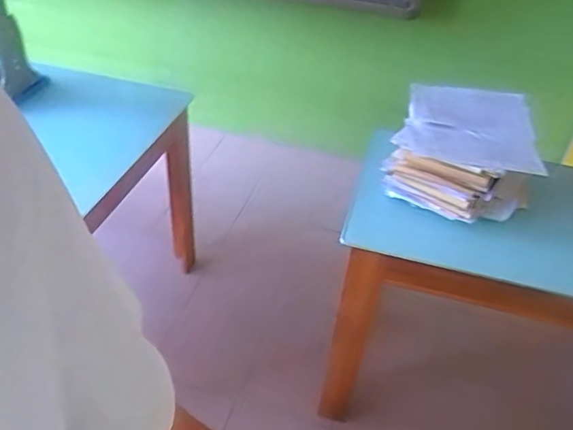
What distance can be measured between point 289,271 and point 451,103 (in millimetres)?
957

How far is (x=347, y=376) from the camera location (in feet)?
5.19

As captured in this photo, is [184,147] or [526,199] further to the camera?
[184,147]

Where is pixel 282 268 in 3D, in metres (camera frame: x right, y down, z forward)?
(-0.014, 0.205, 2.032)

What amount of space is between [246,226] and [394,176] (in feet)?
3.31

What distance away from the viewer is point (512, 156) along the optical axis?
3.871 feet

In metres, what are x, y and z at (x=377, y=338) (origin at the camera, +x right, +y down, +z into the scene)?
(0.305, 0.415, 1.778)

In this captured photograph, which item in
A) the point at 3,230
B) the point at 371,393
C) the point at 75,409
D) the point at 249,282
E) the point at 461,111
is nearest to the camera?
the point at 3,230

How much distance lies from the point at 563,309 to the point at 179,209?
132.7cm

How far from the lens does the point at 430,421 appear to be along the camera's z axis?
1.62 meters

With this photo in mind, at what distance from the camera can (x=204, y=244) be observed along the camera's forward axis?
211.7 cm

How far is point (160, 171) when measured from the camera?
5.861 ft

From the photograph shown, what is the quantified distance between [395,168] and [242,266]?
3.153 feet

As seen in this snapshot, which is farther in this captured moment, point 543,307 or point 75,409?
point 543,307

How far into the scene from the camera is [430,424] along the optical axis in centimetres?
161.7

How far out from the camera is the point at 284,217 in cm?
217.1

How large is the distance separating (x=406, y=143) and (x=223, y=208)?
1172 mm

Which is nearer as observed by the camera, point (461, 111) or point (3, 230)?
point (3, 230)

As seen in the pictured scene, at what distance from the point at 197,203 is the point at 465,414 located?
126.8cm

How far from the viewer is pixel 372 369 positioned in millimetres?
1733

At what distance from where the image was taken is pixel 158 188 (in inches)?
72.30

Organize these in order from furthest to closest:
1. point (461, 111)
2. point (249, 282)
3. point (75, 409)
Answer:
point (249, 282), point (461, 111), point (75, 409)

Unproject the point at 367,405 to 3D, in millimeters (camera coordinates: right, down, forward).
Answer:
(254, 602, 1667)
